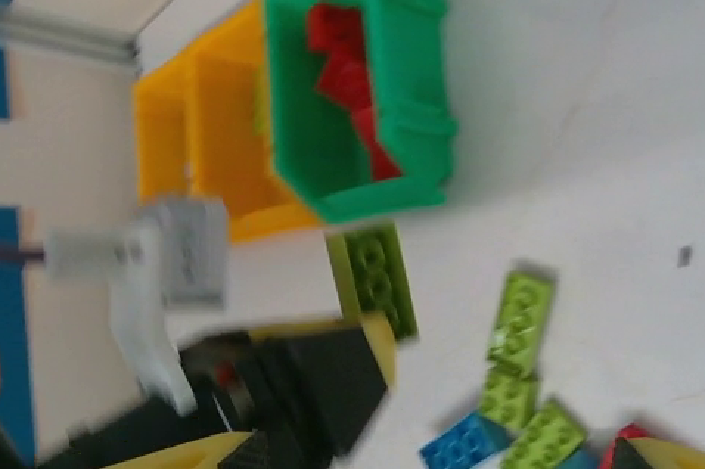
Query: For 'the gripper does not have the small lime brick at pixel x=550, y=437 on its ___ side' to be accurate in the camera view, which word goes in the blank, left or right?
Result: left
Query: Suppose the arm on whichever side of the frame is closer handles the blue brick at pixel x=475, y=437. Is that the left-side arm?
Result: no
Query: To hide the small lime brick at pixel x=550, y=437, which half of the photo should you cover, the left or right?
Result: right
